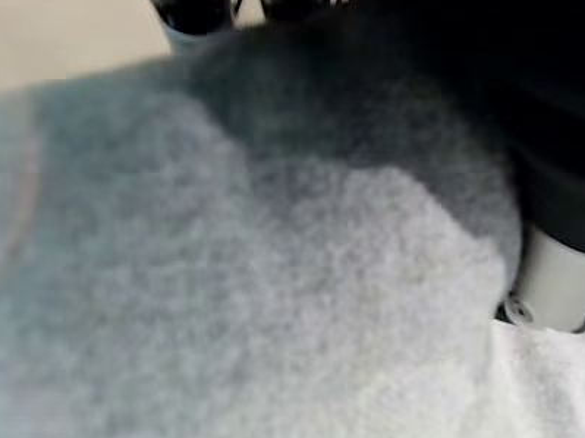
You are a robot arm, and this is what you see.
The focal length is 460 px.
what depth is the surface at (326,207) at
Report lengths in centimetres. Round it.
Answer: 8 cm
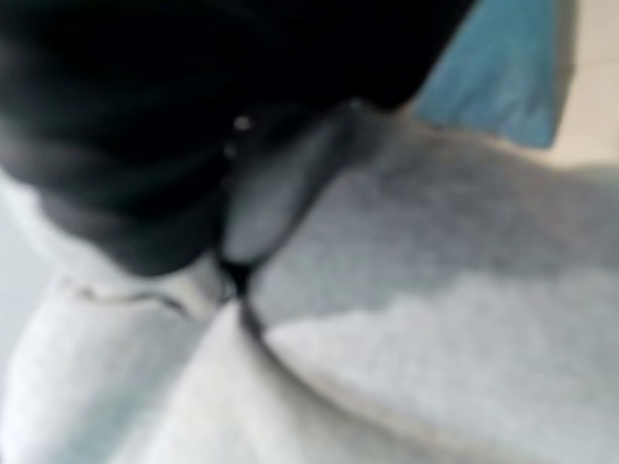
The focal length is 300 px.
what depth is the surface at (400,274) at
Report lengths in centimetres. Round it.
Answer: 6 cm
